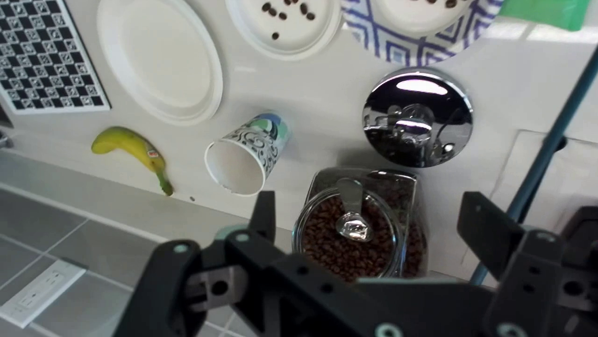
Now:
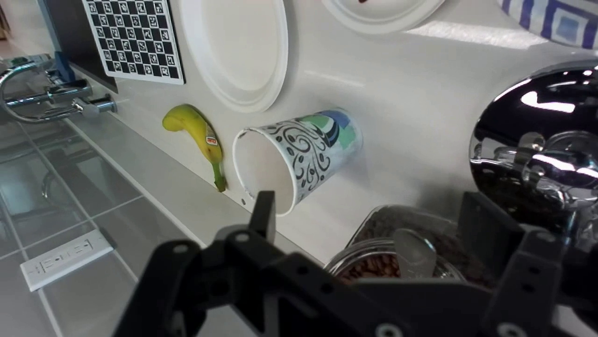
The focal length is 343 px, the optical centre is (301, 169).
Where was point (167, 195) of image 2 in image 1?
[115, 212]
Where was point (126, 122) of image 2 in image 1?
[28, 155]
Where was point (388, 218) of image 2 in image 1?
[325, 177]
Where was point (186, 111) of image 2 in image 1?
[119, 133]
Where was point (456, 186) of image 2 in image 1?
[358, 146]
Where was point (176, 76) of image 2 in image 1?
[101, 103]
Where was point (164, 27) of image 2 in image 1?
[80, 62]
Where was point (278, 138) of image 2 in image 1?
[244, 143]
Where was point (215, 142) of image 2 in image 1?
[156, 154]
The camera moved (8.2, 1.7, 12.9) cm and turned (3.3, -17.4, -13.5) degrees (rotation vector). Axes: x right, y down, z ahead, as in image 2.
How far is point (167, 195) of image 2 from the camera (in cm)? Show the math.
In image 1: (115, 212)
Lens distortion: small
Without the rotation = (115, 212) rotated by (-3.3, 17.4, 13.5) degrees = (226, 198)
Shift in x = 226 - 167 = 59 px
Pixels from centre = 226 - 301 = -75 px
Depth = (focal length · move right - pixels from centre · move ahead) / shift = (343 · 8.2 - (-75) · 12.9) / 59 = (2812.6 - (-967.5)) / 59 = 3780.1 / 59 = 64.1 cm
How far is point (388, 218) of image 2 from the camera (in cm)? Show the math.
In image 1: (325, 177)
Lens distortion: small
Without the rotation = (325, 177) rotated by (-3.3, 17.4, 13.5) degrees = (429, 217)
Shift in x = 429 - 388 = 41 px
Pixels from centre = 429 - 301 = 128 px
Depth = (focal length · move right - pixels from centre · move ahead) / shift = (343 · 8.2 - 128 · 12.9) / 41 = (2812.6 - 1651.2) / 41 = 1161.4 / 41 = 28.3 cm
